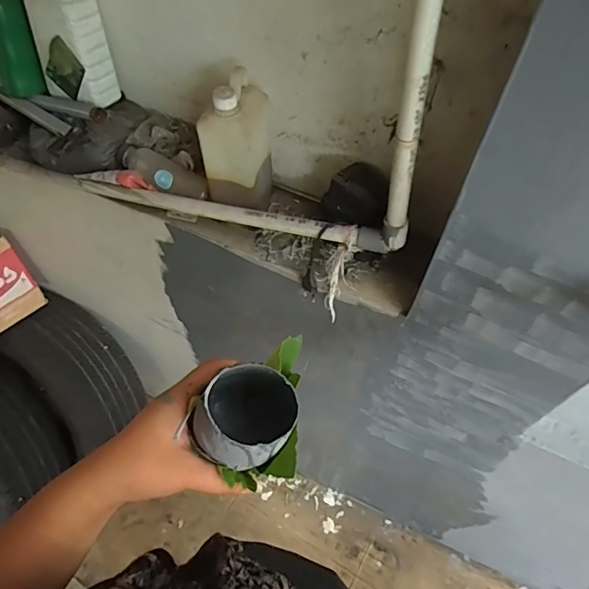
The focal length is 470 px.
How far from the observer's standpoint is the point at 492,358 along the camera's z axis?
0.615 metres

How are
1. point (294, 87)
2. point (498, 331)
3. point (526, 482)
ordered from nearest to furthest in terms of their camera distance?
point (498, 331)
point (294, 87)
point (526, 482)

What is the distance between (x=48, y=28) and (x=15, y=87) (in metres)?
0.145

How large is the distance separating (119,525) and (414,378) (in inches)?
39.58

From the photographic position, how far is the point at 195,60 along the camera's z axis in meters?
0.674

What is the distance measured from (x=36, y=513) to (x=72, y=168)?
0.525m

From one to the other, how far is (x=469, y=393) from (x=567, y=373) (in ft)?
0.522

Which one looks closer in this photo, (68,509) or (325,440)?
(68,509)

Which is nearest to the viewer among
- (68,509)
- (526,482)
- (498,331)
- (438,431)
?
(68,509)

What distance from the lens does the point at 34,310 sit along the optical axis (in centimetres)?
107.2

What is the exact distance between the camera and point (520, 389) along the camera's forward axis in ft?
2.077

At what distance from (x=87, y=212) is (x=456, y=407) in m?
0.745

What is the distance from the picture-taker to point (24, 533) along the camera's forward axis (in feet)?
1.103

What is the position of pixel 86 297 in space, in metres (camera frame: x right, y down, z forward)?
(-0.495, 0.008, 1.114)

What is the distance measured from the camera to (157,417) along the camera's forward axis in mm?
376

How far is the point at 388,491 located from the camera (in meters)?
1.369

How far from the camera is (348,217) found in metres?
0.624

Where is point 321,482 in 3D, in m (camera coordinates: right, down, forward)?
(0.080, 0.564, 1.402)

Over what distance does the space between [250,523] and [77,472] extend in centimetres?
111.6

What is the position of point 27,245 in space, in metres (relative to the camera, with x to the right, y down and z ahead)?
(-0.596, -0.110, 1.043)

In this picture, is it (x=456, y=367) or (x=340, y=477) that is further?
(x=340, y=477)

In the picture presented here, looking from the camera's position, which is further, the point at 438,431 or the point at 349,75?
the point at 438,431

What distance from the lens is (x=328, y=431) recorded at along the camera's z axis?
141.6cm
